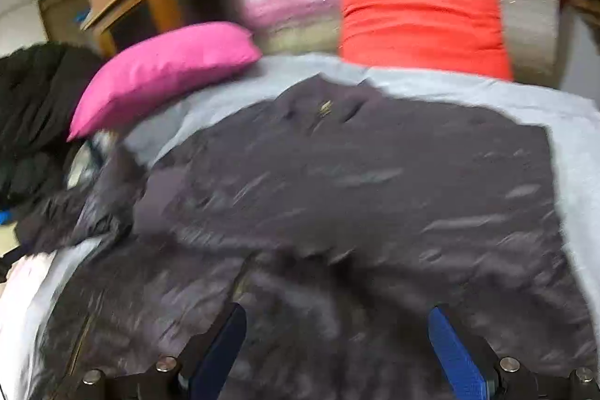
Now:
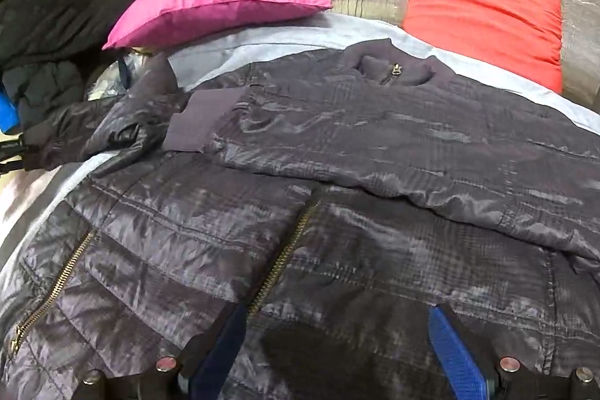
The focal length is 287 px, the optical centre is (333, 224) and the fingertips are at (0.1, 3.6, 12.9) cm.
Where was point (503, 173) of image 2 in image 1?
[417, 208]
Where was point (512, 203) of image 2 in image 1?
[422, 239]
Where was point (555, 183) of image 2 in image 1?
[474, 204]
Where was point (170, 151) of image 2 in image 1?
[139, 235]
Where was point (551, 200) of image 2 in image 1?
[466, 225]
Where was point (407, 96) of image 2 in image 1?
[332, 139]
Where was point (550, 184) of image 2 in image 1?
[468, 206]
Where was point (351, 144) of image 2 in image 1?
[272, 212]
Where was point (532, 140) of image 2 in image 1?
[456, 156]
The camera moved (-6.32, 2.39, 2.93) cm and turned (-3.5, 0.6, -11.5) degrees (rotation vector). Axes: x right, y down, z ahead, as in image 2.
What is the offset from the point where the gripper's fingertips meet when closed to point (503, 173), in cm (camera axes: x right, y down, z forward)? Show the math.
Same point in image 1: (417, 208)
Lens distortion: too large to triangulate
Depth by eye ≈ 17.2 cm
Right of the camera ≈ 11.9 cm
Down from the camera ≈ -3.6 cm
Offset = (right, down, depth) - fingertips = (11.9, -3.6, 17.2) - (0.1, 3.6, 12.9) = (11.8, -7.2, 4.3) cm
If I closed now, would that point be between the fingertips? no
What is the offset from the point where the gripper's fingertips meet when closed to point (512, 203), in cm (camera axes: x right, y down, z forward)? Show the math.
Same point in image 1: (422, 239)
Lens distortion: too large to triangulate
Depth by eye ≈ 15.5 cm
Right of the camera ≈ 11.3 cm
Down from the camera ≈ -1.4 cm
Offset = (right, down, depth) - fingertips = (11.3, -1.4, 15.5) - (0.1, 3.6, 12.9) = (11.2, -5.0, 2.6) cm
If I closed now, would that point be between the fingertips? no
